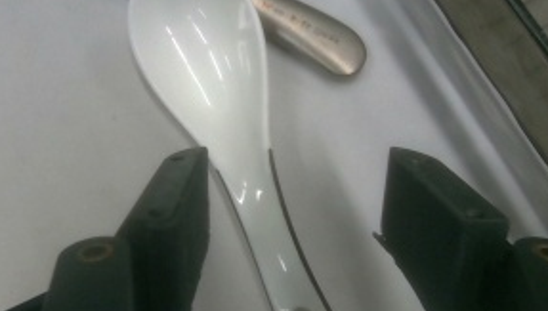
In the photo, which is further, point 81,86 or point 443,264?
point 81,86

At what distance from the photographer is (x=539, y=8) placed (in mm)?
144

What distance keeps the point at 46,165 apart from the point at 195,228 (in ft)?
0.29

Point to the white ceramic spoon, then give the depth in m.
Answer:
[224, 103], 0.131 m

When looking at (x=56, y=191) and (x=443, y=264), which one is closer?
(x=443, y=264)

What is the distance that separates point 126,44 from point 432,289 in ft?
0.41

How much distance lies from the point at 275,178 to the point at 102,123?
0.06m

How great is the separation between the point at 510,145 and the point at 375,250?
0.06 metres

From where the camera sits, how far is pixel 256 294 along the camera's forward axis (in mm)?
133

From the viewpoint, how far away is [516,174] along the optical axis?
0.14 metres

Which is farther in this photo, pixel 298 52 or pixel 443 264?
pixel 298 52

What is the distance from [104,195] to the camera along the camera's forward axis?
0.457ft

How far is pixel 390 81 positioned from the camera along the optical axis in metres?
0.14

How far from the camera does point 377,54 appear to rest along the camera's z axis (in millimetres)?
145

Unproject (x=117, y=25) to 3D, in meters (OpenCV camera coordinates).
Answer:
(-0.057, -0.048, 0.149)

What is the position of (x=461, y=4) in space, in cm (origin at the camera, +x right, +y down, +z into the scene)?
(5.9, -4.8, 13.3)

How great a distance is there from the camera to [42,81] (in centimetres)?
14.6

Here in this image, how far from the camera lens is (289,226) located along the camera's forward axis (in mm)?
135
